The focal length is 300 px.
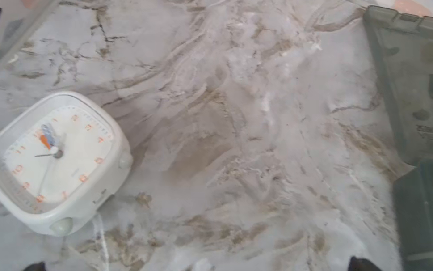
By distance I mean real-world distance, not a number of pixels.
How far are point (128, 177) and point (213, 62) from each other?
14.5cm

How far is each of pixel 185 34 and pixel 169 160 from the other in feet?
0.466

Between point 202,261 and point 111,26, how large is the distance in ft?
0.814

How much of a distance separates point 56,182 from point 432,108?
369 millimetres

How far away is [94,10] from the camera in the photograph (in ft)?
1.103

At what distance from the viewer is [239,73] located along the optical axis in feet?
1.060

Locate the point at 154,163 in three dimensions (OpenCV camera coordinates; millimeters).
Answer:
(-57, 23, 272)

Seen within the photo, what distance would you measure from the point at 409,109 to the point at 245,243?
22.1 cm

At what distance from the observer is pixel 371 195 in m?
0.286

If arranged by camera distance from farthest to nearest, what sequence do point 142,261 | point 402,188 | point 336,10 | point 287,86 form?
point 336,10
point 287,86
point 402,188
point 142,261

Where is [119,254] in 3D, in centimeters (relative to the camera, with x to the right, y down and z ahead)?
(-7.6, 8.6, 24.0)

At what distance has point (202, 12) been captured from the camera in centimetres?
35.3

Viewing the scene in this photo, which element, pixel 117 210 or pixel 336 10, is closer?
pixel 117 210

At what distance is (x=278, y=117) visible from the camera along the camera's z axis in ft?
1.006

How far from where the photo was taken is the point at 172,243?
24.8 centimetres

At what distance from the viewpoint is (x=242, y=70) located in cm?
32.5

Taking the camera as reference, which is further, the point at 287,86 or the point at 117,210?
the point at 287,86

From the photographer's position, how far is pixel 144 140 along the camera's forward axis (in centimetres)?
28.0

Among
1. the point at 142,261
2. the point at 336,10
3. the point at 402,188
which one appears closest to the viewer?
the point at 142,261

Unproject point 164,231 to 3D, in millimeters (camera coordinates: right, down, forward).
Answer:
(-43, 72, 251)

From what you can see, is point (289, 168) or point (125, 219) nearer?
point (125, 219)

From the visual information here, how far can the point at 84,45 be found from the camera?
315mm

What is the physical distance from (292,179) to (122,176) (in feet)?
0.490
